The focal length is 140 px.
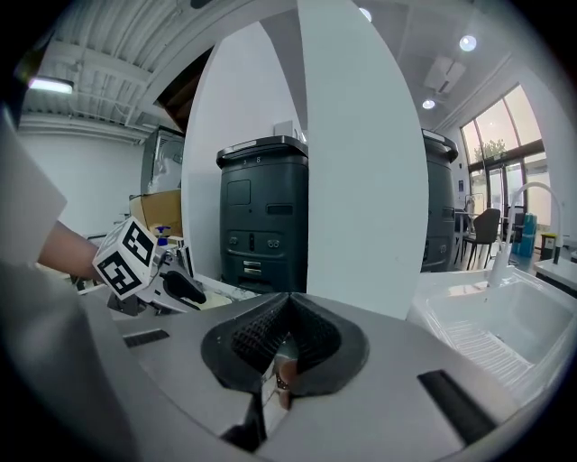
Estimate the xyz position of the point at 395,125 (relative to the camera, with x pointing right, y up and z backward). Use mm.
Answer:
(182, 174, -166)

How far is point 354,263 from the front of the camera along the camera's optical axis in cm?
22.2

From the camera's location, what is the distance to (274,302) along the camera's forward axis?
0.092 metres

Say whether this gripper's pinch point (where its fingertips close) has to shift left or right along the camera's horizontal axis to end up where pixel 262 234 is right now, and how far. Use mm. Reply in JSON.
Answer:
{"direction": "left", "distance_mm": 122}

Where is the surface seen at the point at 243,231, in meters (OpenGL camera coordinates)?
(-0.234, -0.022, -0.678)

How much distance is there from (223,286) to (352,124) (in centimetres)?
45.7

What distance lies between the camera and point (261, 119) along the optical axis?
1.376m

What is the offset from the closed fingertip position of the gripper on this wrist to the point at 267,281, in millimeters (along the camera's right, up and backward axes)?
(-109, -234, -571)

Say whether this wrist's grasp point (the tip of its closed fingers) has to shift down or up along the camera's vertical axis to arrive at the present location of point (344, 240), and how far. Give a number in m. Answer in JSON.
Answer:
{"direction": "up", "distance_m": 0.030}

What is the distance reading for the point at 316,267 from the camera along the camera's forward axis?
0.247 metres

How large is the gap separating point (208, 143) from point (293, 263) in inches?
38.31

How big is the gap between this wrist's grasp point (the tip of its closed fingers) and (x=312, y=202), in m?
0.167

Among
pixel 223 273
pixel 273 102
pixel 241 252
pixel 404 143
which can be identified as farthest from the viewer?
pixel 273 102

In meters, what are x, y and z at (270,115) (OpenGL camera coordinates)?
(-0.265, 1.524, -1.539)

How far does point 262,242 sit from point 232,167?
0.437 metres

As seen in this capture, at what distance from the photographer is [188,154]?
2.227ft

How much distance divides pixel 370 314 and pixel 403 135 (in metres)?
0.272

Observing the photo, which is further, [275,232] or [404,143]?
[275,232]

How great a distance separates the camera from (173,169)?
48.60 inches

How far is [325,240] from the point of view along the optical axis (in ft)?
0.771

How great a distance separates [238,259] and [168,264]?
1.661 feet

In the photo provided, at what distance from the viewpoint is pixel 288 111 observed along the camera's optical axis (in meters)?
2.166

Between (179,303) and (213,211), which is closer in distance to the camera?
(179,303)

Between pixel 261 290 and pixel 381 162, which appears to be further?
pixel 261 290

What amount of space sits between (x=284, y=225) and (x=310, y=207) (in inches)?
15.19

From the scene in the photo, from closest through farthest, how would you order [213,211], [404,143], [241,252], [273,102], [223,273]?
[404,143] < [241,252] < [223,273] < [213,211] < [273,102]

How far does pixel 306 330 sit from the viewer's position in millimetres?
81
